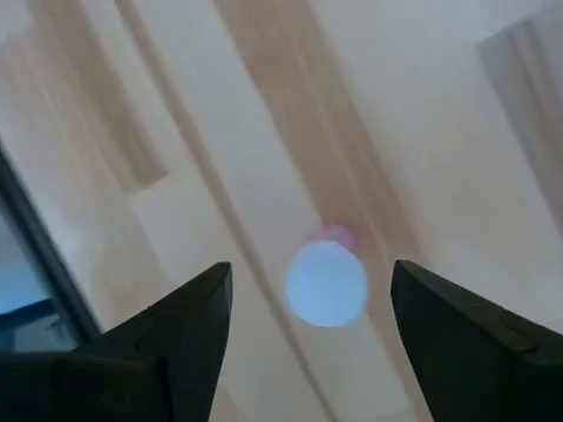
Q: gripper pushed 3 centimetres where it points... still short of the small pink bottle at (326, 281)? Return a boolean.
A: False
